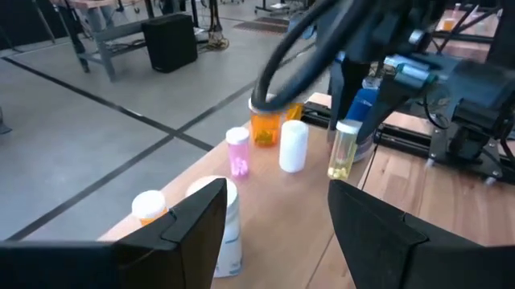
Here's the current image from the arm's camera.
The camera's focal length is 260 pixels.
Suppose the white cap at column 149, row 203 were placed in the orange vial at column 265, row 120's spot. Would it appear smaller in the camera image than it does now?
yes
If a person looks straight into the lens, is the white cap at column 149, row 203 on their left side relative to the pink vial at column 236, row 136?
no
After a quarter turn counterclockwise, is the pink vial at column 236, row 136 below or above the white cap at column 149, row 203?
above
